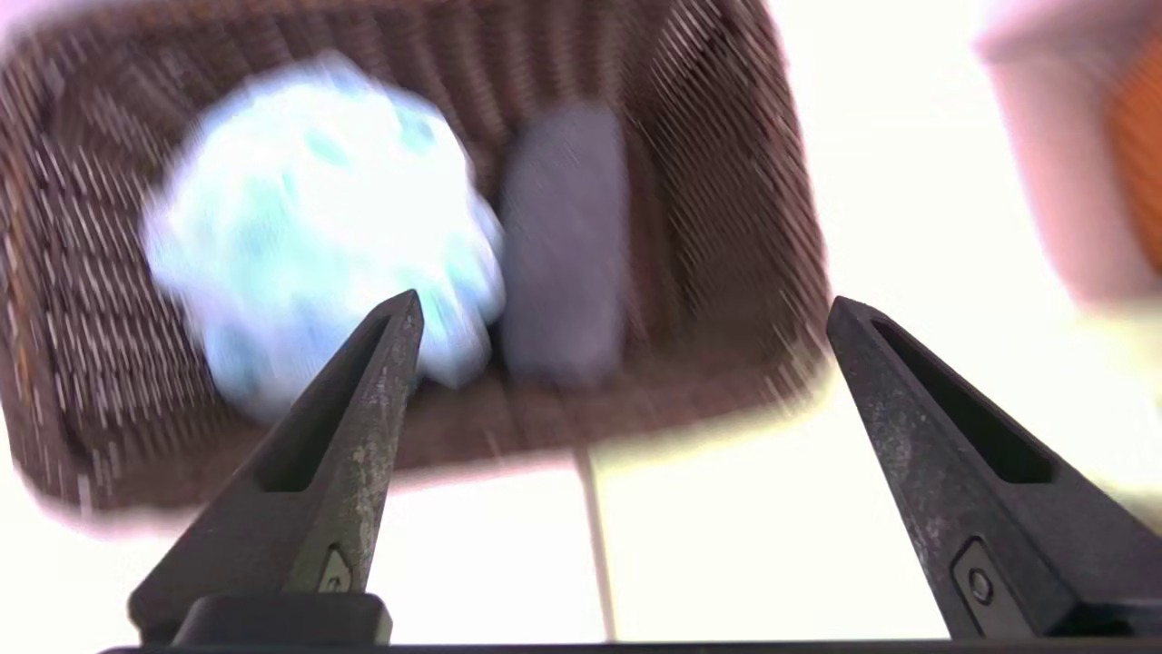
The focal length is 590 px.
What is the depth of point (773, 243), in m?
0.230
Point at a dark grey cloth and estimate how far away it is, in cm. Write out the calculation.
Location: (566, 180)
Edge pixels: (505, 245), (627, 245)
Size in the image = 627 - 505 = 122 px
Actual size ≈ 5.7 cm
Distance from the camera = focal length × actual size / size in the image = 590 × 5.7 / 122 = 27.6 cm
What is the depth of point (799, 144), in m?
0.227
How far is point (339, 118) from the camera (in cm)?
20.0
